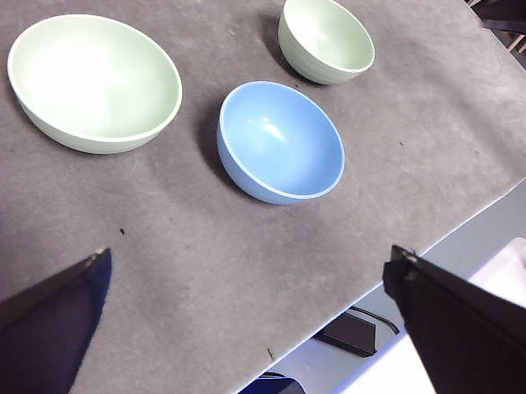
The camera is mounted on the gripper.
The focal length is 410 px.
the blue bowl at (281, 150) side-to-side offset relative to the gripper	34 mm to the right.
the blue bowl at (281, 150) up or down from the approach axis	Down.
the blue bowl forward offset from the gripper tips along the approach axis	319 mm.
